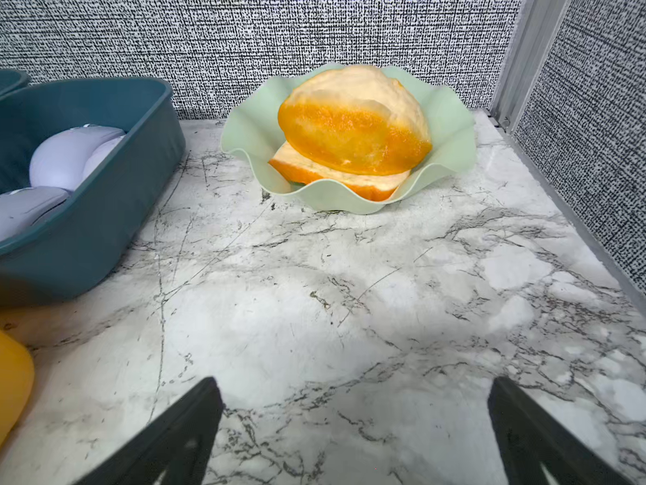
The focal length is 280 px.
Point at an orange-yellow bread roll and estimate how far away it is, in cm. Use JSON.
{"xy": [352, 118], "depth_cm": 22.2}
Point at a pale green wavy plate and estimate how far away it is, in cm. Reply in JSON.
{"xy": [254, 137], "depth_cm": 25.6}
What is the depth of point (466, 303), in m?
0.201
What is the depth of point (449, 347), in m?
0.181
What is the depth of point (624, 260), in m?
0.278
